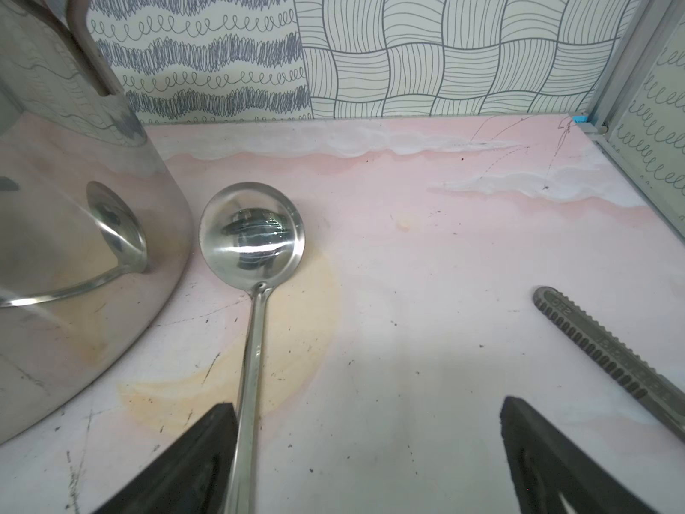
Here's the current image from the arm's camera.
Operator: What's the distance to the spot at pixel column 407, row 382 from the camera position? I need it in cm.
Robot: 16.8 cm
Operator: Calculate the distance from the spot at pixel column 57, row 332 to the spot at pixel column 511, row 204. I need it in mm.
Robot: 323 mm
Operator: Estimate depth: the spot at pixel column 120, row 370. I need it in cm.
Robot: 19.1 cm
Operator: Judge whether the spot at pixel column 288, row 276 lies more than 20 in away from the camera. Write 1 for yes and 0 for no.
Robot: 0
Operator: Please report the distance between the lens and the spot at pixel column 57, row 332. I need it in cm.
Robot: 15.7 cm
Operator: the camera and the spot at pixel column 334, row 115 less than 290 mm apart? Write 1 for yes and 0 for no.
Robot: 0
